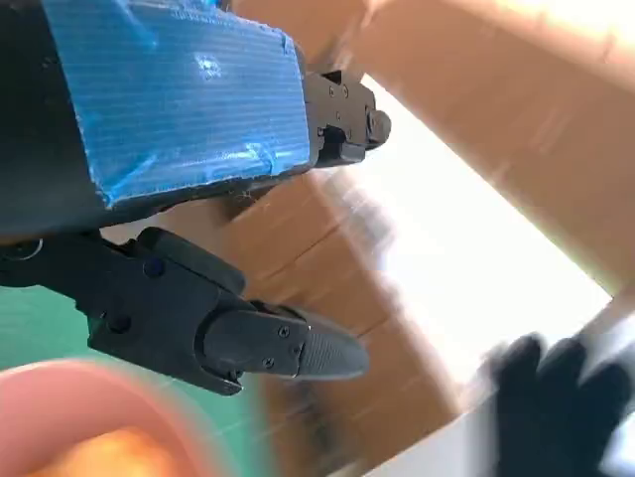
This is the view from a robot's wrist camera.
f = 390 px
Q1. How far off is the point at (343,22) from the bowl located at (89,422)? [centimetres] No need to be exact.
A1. 338 cm

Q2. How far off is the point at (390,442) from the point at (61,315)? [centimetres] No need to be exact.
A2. 166 cm

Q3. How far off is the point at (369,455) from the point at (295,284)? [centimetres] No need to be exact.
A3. 95 cm

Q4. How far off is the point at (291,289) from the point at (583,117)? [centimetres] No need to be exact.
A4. 178 cm

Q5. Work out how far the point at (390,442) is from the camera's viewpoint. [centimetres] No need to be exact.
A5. 171 cm

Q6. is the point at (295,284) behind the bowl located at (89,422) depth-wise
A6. yes

